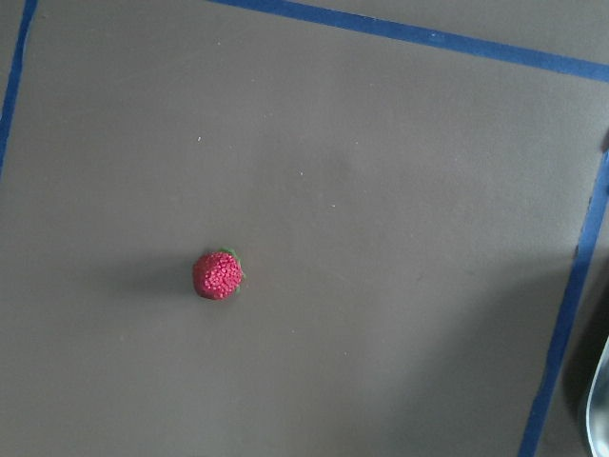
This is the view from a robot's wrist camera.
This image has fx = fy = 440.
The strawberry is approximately 3 centimetres in width.
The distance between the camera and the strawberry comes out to 27 centimetres.
